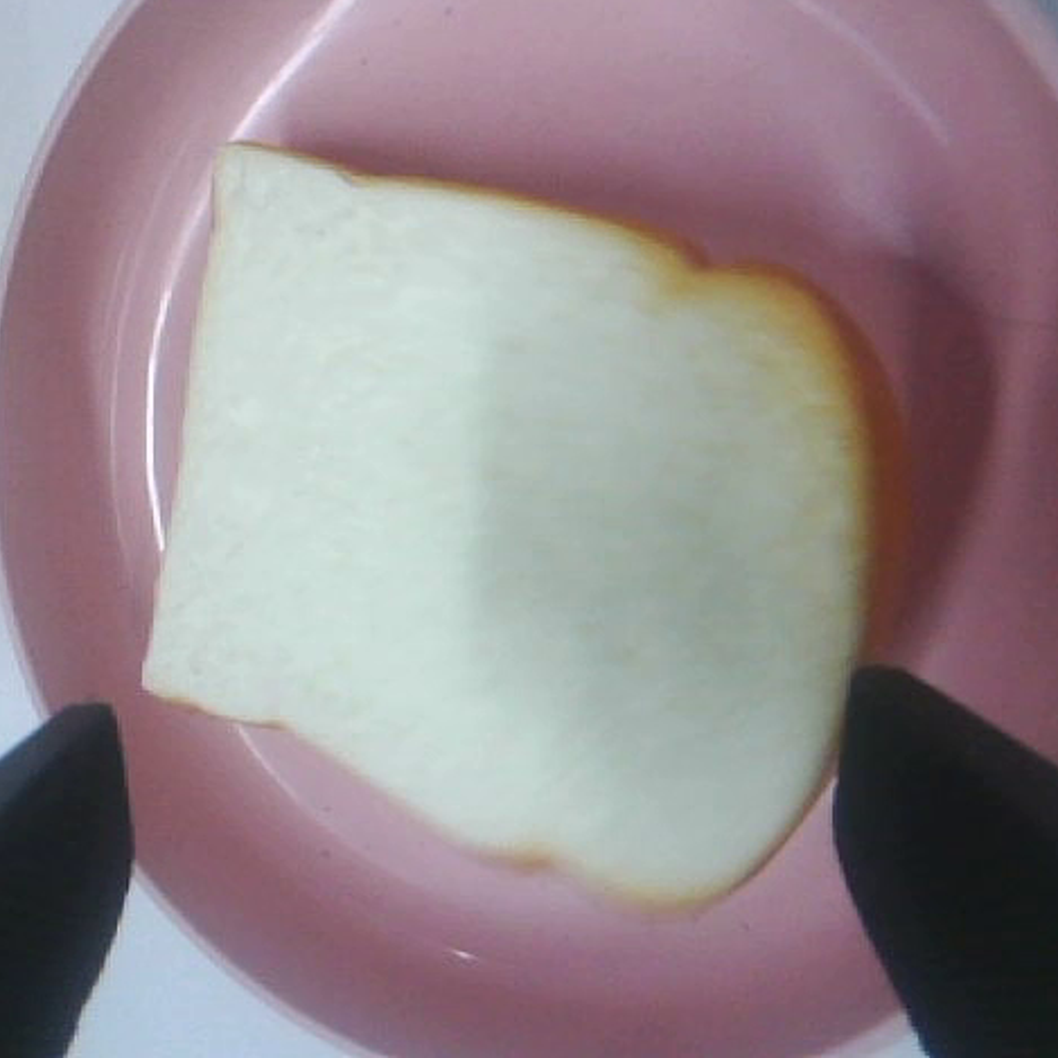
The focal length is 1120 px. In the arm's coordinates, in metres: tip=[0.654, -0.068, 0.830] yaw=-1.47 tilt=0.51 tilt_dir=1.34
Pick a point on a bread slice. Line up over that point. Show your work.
Bread slice: at (522, 522)
Spot straight below the gripper: (639, 610)
Gap right in the picture ≈ -0.020 m
Gap up in the picture ≈ 0.012 m
Picture right, in the arm's axes = (cos(yaw), sin(yaw)) = (cos(-1.47), sin(-1.47)) = (0.101, -0.995)
Picture up, in the arm's axes = (-sin(yaw), cos(yaw)) = (0.995, 0.101)
Move = gap right × picture right + gap up × picture up = -0.020 × (0.101, -0.995) + 0.012 × (0.995, 0.101) = (0.010, 0.021) m
Target = tip + move = (0.654, -0.068) + (0.010, 0.021) = (0.664, -0.047) m
Distance to move = √(0.010² + 0.021²) = 0.023 m
Lined up before moving (within 0.02 m)? 0.023 ≥ 0.02, so no
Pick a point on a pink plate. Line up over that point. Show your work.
Pink plate: at (894, 138)
Spot straight below the gripper: (639, 610)
Gap right in the picture ≈ 0.029 m
Gap up in the picture ≈ 0.070 m
Picture right, in the arm's axes = (cos(yaw), sin(yaw)) = (cos(-1.47), sin(-1.47)) = (0.101, -0.995)
Picture up, in the arm's axes = (-sin(yaw), cos(yaw)) = (0.995, 0.101)
Move = gap right × picture right + gap up × picture up = 0.029 × (0.101, -0.995) + 0.070 × (0.995, 0.101) = (0.073, -0.022) m
Target = tip + move = (0.654, -0.068) + (0.073, -0.022) = (0.727, -0.090) m
Distance to move = √(0.073² + (-0.022)²) = 0.076 m
Lined up before moving (within 0.02 m)? 0.076 ≥ 0.02, so no
